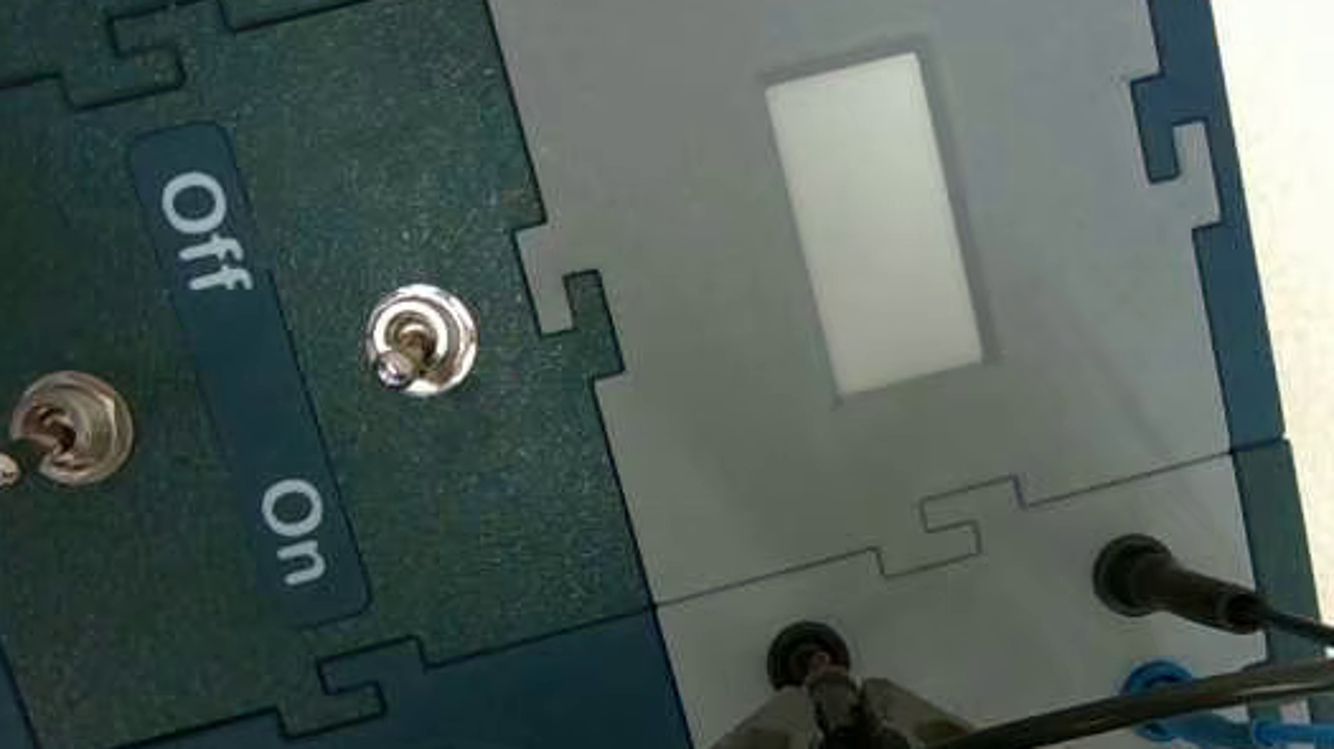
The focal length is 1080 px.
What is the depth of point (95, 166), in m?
0.157
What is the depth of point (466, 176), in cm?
16.2
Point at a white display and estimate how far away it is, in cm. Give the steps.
Location: (880, 224)
Endpoints: (840, 69), (912, 378)
Size in pixels = √((912 − 840)² + (378 − 69)²) = 317 px
Physical size ≈ 4.9 cm
Depth = focal length × physical size / size in pixels = 1080 × 4.9 / 317 = 16.7 cm
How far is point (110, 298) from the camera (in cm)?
16.0
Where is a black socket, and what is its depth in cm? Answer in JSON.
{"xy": [1147, 580], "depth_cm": 17.3}
